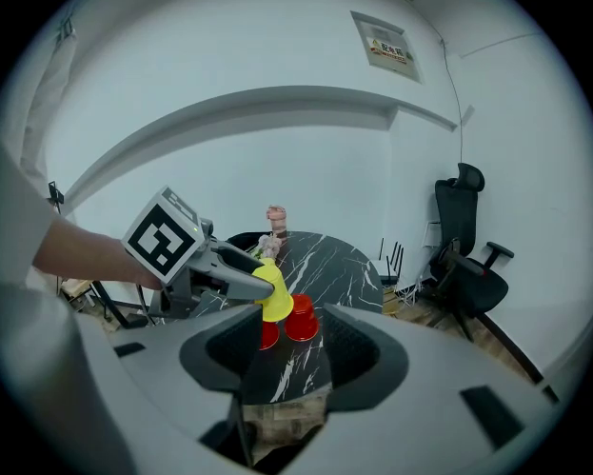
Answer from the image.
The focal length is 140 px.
How far away does the spot at pixel column 203, row 262 sit from the point where this was shot? Answer in millimetres. -> ~142 millimeters
how far away is the spot at pixel column 183, row 255 from the camera in this shot
Answer in millimetres. -> ~114 millimeters
How far off is the spot at pixel column 345, row 272 from whoever took this picture? Answer in millimetres. -> ~450 millimeters
Would you say the spot at pixel column 357, row 334 is behind the spot at pixel column 366, row 304, depth-wise, from the camera's view? Write 1 for yes and 0 for no. -> 0
Work out how far the spot at pixel column 241, row 292 is from the camera's viewpoint. Answer in millimetres. -> ~165 millimeters
What is the distance between the camera and the spot at pixel column 239, row 276? Answer in millimetres. -> ~164 millimeters
